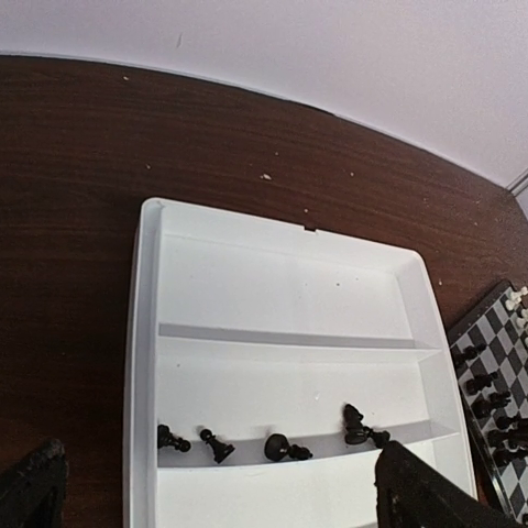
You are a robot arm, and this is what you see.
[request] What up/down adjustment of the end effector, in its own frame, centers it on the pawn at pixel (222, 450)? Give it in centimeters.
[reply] down by 10.7 centimeters
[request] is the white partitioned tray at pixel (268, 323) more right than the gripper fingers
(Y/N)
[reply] Y
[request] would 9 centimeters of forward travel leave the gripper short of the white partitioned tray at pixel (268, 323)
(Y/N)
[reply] Y
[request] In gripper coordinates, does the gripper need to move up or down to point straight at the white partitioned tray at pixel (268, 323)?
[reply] down
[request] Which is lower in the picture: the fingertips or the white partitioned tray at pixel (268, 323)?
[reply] the fingertips
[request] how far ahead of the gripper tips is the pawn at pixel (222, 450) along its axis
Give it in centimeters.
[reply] 9.1 centimeters
